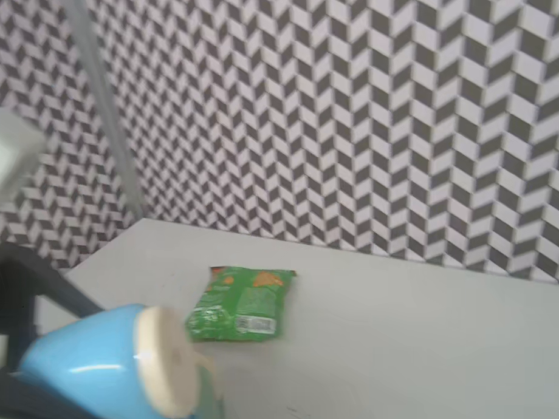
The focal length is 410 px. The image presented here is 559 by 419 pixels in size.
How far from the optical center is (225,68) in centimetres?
61.7

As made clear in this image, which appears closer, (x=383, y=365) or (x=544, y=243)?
(x=383, y=365)

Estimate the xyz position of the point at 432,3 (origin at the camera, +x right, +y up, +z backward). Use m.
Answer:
(0.152, 0.200, -0.487)

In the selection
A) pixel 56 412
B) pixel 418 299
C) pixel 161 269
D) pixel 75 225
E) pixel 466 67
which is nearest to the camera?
pixel 56 412

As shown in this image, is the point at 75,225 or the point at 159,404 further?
the point at 75,225

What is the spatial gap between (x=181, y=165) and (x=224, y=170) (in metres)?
0.094

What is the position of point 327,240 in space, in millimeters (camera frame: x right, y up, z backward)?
(68, -48, -662)

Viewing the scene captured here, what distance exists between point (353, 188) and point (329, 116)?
0.327 ft

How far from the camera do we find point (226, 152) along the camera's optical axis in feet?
2.224

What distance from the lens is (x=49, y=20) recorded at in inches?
26.08

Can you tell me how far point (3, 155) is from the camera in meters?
0.120

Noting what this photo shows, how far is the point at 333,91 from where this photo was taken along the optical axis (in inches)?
22.31

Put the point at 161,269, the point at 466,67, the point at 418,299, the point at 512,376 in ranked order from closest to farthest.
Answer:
the point at 512,376 → the point at 466,67 → the point at 418,299 → the point at 161,269

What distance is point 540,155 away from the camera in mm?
505

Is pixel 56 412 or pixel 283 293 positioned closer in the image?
pixel 56 412

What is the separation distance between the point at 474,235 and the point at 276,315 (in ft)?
0.862

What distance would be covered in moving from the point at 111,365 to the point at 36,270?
0.081 metres

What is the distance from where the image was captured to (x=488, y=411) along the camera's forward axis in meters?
0.408

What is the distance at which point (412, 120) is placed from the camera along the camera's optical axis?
543mm

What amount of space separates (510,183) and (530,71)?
0.372ft

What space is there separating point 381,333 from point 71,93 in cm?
64.6

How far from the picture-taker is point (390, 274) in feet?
1.980

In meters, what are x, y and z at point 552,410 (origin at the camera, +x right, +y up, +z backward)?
(0.234, -0.169, -0.409)
